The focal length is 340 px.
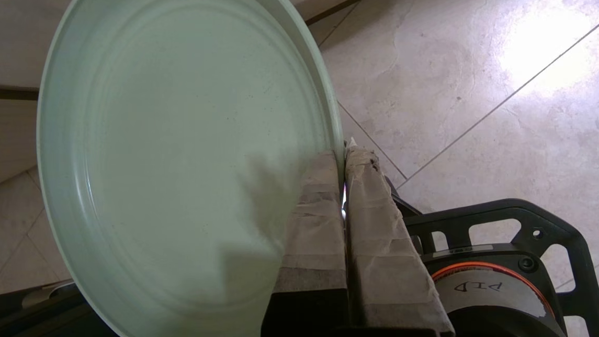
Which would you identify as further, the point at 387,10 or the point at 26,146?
the point at 26,146

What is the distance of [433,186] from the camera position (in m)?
0.660

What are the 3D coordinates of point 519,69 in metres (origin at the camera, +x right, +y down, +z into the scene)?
(0.390, -0.175, 0.580)

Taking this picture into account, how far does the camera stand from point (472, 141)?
62.4cm

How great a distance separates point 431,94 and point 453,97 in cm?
4.0

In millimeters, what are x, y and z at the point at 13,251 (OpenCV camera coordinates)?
(-1015, 295, 1228)

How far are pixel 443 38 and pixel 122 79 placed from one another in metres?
0.588

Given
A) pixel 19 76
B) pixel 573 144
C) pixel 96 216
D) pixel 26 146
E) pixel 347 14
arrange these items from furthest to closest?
pixel 26 146 > pixel 347 14 > pixel 573 144 > pixel 19 76 > pixel 96 216

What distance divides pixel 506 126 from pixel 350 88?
0.997 ft

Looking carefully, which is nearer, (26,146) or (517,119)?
(517,119)

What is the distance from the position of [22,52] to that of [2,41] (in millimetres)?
28

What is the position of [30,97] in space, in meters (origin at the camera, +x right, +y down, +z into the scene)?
(-0.444, -0.118, 0.576)

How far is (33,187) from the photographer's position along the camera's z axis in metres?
1.129

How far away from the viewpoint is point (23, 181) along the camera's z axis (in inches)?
45.31

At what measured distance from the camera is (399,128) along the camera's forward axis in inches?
26.39

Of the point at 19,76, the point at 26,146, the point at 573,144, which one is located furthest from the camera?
the point at 26,146

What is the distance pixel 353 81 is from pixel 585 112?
1.343 feet

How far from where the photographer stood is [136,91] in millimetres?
208

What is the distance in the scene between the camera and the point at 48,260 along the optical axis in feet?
3.809

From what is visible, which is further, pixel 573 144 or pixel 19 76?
pixel 573 144

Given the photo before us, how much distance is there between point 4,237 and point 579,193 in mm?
1703

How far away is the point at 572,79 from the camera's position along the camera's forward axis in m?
0.553

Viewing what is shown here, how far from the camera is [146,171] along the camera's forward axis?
0.217m
